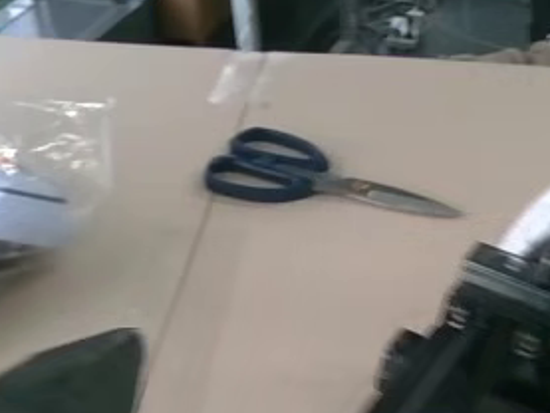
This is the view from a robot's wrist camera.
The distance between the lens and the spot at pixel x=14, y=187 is four hundred eight millimetres.
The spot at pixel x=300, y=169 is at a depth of five hundred twenty millimetres.
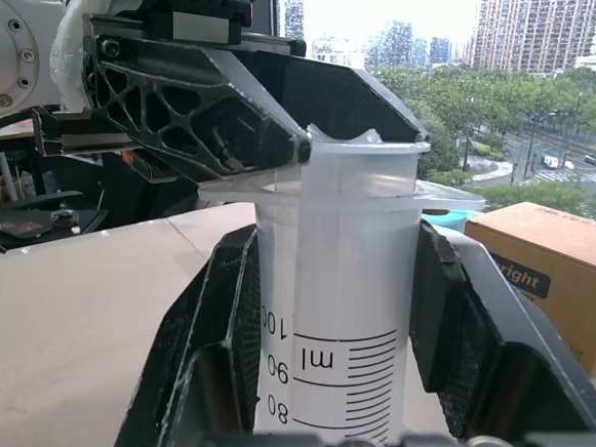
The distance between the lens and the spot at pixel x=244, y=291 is seventy-five millimetres.
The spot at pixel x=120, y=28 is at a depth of one hundred nine millimetres.
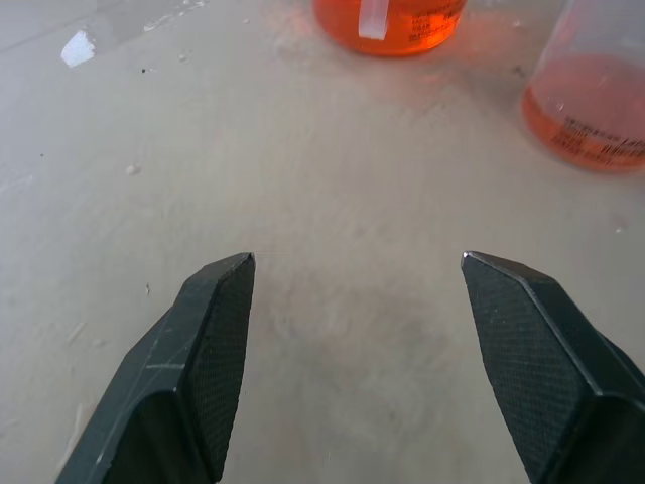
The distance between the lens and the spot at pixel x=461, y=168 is one hundred sixty-seven millimetres.
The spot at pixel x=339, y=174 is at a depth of one hundred sixty-five millimetres.
